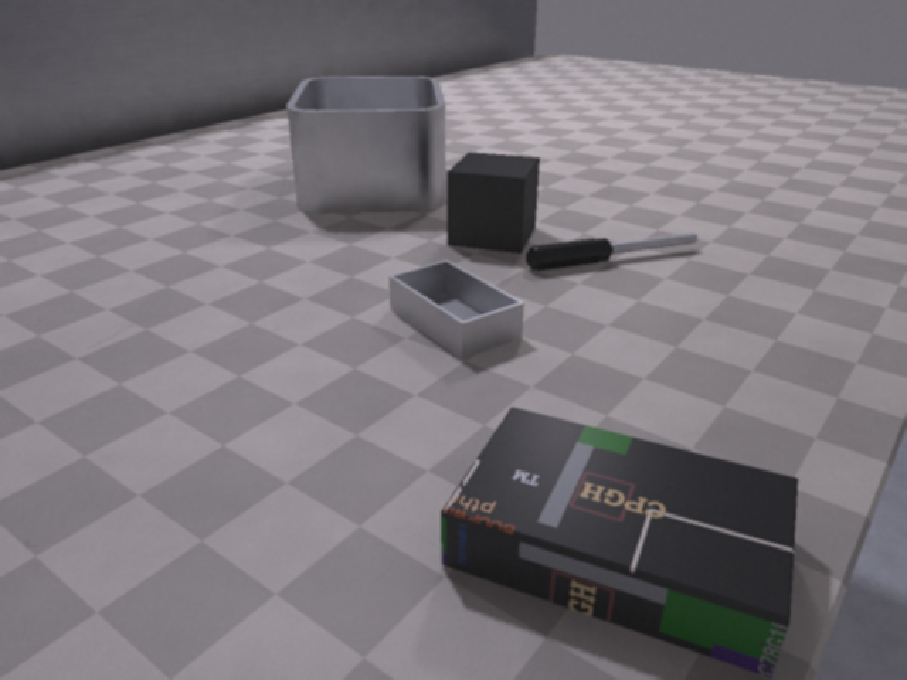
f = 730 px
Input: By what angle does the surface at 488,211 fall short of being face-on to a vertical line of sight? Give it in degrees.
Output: 90
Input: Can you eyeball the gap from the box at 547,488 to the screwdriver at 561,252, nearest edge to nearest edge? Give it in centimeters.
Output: 17.7
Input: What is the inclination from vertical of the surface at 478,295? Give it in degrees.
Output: 0
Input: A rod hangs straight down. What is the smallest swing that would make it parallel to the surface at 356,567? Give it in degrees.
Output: 90
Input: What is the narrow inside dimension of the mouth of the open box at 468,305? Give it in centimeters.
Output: 3.5
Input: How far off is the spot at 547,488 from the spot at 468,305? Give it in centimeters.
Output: 17.9
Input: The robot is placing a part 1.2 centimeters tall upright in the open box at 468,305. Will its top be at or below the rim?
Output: Yes
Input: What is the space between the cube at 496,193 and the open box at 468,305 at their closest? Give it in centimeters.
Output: 6.8
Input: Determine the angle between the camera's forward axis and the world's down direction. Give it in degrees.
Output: 61
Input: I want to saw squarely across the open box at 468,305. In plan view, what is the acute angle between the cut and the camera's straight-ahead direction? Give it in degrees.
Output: 54
